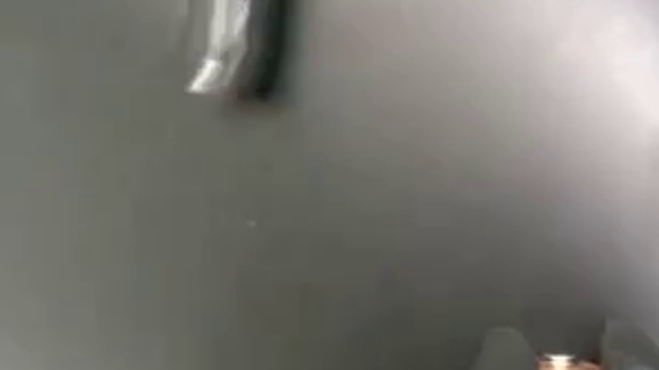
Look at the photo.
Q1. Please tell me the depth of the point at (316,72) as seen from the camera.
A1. I'd say 13.1 cm.

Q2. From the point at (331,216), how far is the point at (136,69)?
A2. roughly 4.5 cm

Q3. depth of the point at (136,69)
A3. Roughly 14.0 cm.

